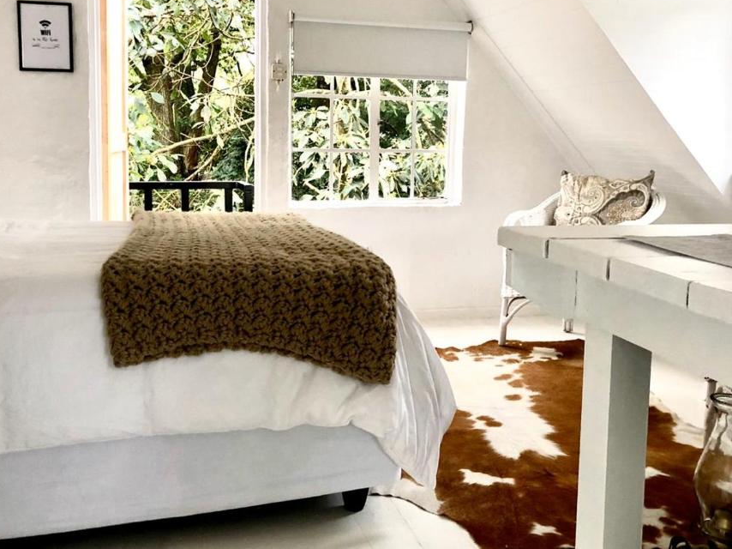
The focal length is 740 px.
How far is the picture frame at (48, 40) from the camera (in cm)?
381.4
